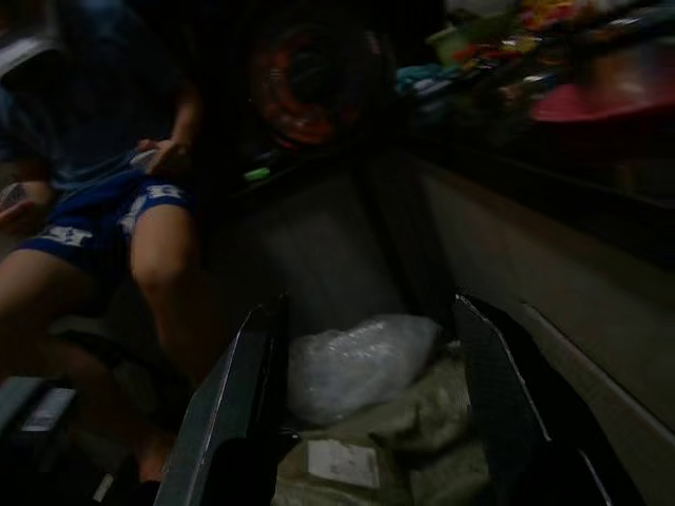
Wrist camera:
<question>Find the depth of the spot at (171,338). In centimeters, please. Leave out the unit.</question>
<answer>77.0</answer>
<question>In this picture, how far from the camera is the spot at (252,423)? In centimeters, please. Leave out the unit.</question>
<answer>7.1</answer>
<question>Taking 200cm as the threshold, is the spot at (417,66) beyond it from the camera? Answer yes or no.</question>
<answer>No.</answer>
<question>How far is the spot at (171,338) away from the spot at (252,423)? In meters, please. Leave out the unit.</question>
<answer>0.770</answer>
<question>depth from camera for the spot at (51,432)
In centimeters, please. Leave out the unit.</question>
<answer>18.9</answer>
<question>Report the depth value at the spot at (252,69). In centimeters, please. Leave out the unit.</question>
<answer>95.5</answer>
